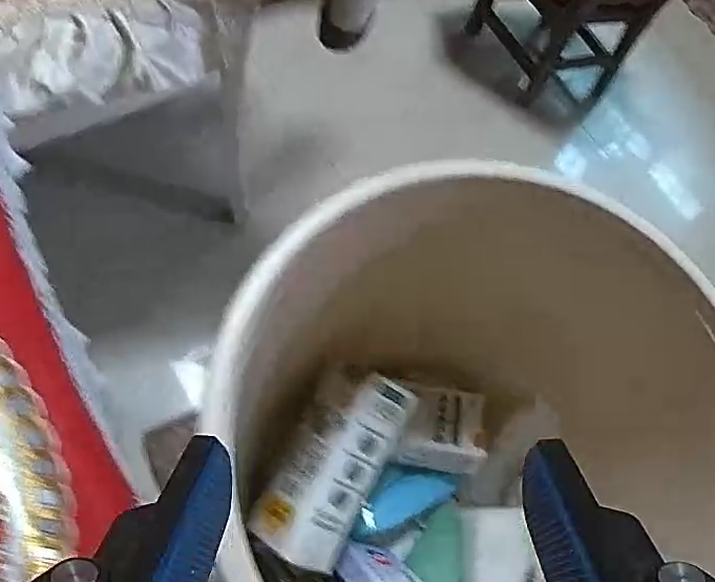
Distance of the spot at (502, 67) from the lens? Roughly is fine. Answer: 55 inches
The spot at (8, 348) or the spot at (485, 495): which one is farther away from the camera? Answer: The spot at (485, 495)
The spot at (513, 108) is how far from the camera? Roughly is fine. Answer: 53 inches
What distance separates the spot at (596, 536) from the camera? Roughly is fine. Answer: 3 inches
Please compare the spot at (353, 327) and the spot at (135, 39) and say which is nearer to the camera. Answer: The spot at (353, 327)
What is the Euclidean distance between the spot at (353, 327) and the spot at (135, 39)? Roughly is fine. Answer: 18 inches
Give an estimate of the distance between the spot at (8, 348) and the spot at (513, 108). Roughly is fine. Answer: 52 inches
